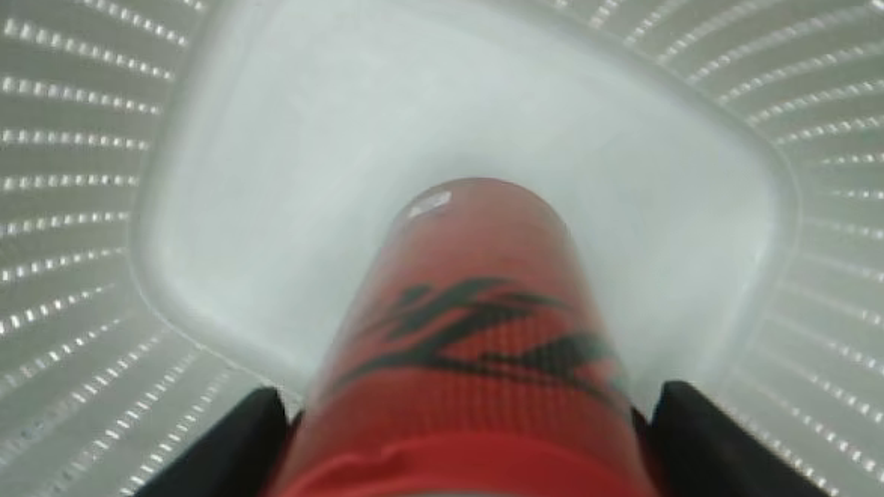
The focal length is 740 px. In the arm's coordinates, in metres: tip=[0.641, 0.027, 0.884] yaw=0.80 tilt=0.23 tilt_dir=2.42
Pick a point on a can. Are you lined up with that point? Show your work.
Can: at (485, 350)
Spot straight below the gripper: (473, 446)
Gap right in the picture ≈ 0.002 m
Gap up in the picture ≈ 0.024 m
Picture right, in the arm's axes = (cos(yaw), sin(yaw)) = (cos(0.80), sin(0.80)) = (0.697, 0.717)
Picture up, in the arm's axes = (-sin(yaw), cos(yaw)) = (-0.717, 0.697)
Move = gap right × picture right + gap up × picture up = 0.002 × (0.697, 0.717) + 0.024 × (-0.717, 0.697) = (-0.016, 0.018) m
New position = tip + move = (0.641, 0.027) + (-0.016, 0.018) = (0.625, 0.045) m
Distance to move = √((-0.016)² + 0.018²) = 0.024 m
Lined up (within 0.02 m)? 0.024 ≥ 0.02, so no
